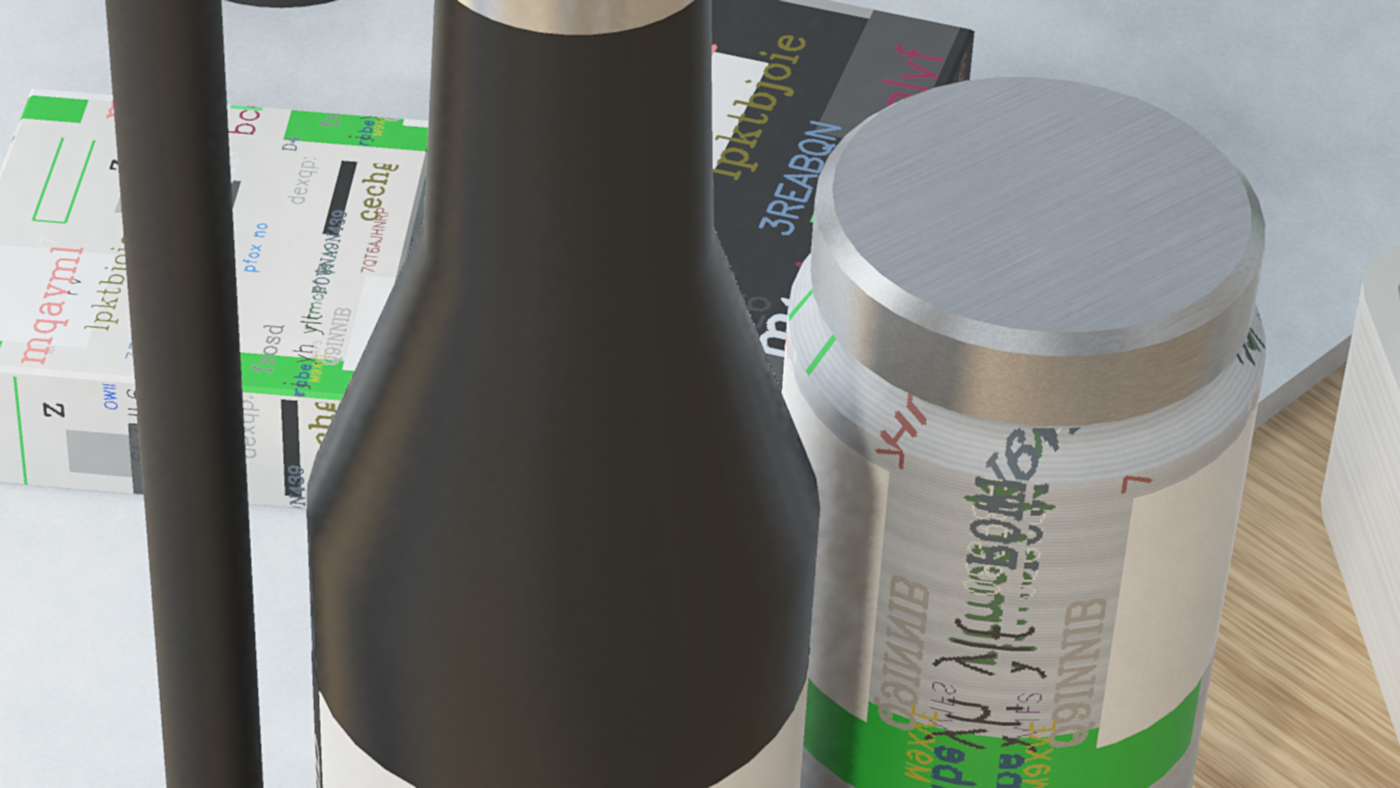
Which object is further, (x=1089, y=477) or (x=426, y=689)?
(x=1089, y=477)

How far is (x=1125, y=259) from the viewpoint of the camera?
1.517 ft

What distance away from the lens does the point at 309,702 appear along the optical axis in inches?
23.69

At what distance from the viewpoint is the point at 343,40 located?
74.0 cm

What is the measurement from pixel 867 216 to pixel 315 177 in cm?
21.5

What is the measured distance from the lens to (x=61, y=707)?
59.9cm

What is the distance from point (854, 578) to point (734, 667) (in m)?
0.054

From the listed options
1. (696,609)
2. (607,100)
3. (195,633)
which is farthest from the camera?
(195,633)

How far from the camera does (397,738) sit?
437 mm

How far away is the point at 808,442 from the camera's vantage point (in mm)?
480

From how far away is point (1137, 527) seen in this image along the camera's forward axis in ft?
1.540

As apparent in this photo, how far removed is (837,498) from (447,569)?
0.074m

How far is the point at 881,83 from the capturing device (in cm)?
66.3

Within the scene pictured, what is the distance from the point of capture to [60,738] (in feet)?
1.948

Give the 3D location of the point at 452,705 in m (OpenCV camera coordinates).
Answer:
(-0.028, 0.035, 0.428)

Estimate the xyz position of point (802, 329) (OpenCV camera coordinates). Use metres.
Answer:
(0.013, -0.008, 0.479)

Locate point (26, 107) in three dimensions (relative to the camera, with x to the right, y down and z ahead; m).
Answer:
(-0.120, -0.051, 0.676)

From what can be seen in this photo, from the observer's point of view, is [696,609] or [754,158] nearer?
[696,609]

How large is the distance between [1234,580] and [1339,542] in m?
0.019

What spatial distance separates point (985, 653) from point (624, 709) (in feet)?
0.229

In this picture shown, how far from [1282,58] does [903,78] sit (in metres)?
0.114

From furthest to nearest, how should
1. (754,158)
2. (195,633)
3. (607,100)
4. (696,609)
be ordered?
(754,158)
(195,633)
(696,609)
(607,100)

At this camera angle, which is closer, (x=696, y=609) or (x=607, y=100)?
(x=607, y=100)
